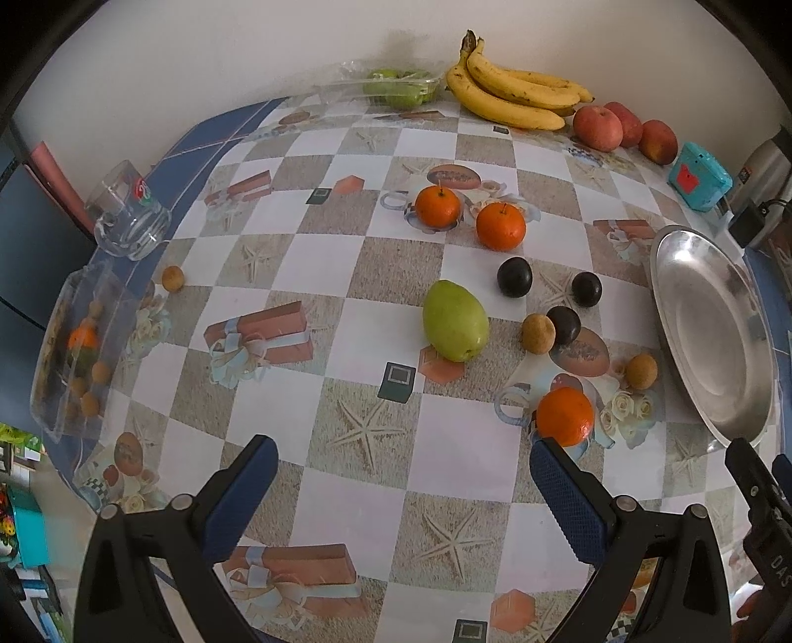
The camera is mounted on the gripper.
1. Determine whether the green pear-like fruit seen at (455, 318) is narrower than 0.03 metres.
no
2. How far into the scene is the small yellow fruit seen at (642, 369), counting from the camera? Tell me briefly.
Roughly 0.169 metres.
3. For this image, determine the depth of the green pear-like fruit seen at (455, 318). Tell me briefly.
Depth: 0.175 metres.
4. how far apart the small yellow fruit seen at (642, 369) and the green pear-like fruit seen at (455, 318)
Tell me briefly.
Straight line: 0.146 metres.
